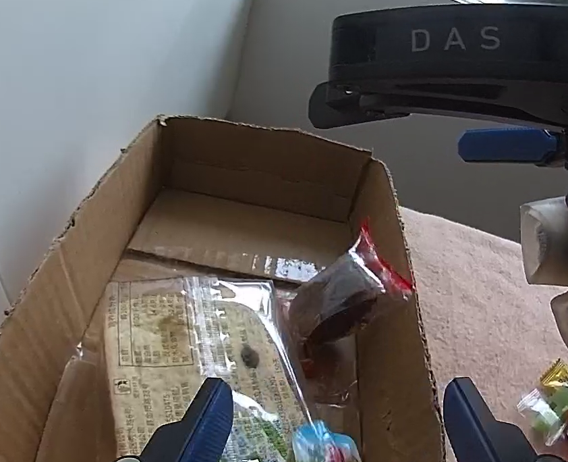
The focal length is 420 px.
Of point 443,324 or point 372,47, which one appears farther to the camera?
point 443,324

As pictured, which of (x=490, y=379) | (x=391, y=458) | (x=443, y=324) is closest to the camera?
(x=391, y=458)

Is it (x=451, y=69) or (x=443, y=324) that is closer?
(x=451, y=69)

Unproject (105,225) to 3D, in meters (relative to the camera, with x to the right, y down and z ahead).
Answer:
(-0.102, -0.005, 0.223)

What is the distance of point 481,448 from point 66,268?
186 mm

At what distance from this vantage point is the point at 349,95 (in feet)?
0.472

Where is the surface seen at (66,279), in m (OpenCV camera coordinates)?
(-0.107, 0.020, 0.182)

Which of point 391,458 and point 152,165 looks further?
point 152,165

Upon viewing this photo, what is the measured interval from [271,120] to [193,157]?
501mm

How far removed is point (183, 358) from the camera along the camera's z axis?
0.159 meters

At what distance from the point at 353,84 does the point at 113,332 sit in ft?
0.440

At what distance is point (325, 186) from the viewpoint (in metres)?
0.310

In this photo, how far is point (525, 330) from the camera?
271mm

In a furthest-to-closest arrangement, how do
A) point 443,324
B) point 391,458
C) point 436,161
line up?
point 436,161, point 443,324, point 391,458

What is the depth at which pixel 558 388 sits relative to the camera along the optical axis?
21.7 cm

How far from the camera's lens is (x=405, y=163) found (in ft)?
2.563

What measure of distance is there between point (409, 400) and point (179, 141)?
9.26 inches

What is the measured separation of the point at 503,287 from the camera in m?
0.305

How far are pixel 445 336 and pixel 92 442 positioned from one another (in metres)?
0.219

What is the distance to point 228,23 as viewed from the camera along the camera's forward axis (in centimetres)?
55.9

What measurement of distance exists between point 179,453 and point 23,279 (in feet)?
0.694

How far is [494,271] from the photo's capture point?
318 mm

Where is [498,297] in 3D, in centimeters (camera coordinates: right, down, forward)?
(16.9, 5.0, 29.4)
